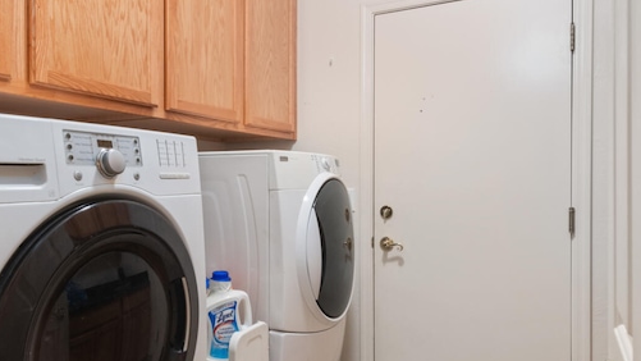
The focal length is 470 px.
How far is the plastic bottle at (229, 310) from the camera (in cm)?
150.6
